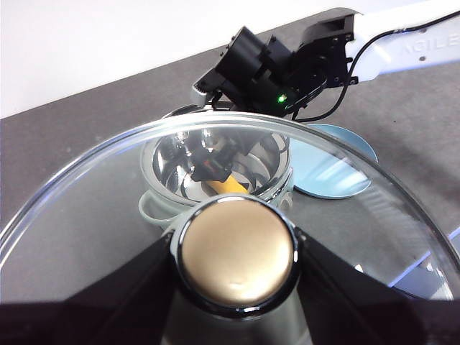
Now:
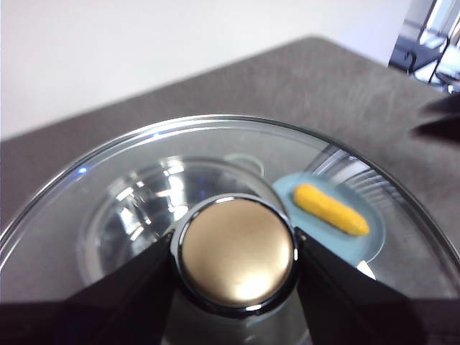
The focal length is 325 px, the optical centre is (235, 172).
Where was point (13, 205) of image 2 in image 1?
[83, 143]
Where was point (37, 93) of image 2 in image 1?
[99, 57]
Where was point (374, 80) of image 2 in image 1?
hidden
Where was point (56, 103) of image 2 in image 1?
[113, 67]
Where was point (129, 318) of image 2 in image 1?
on the gripper
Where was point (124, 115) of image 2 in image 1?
[167, 78]
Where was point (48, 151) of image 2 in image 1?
[108, 105]
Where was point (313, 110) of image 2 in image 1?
hidden
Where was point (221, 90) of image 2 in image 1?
hidden
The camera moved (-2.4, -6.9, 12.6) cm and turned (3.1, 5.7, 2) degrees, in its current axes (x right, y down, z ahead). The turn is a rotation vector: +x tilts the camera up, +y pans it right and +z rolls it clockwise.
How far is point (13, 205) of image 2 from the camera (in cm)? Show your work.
In image 1: (83, 143)
Lens distortion: small
Corrected for the turn = (83, 143) rotated by (-3.1, -5.7, -2) degrees = (41, 166)
Disparity in y = 166 - 205 = -39 px
Pixels from centre = 166 - 172 = -6 px
Depth = (focal length · move down - pixels from centre · move ahead) / disparity = (325 · (-6.9) - (-6) · 12.6) / (-39) = (-2242.5 - (-75.6)) / (-39) = -2166.9 / (-39) = 55.6 cm
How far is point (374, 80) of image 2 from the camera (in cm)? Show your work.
In image 1: hidden, so can't triangulate
Depth ≈ 89.1 cm
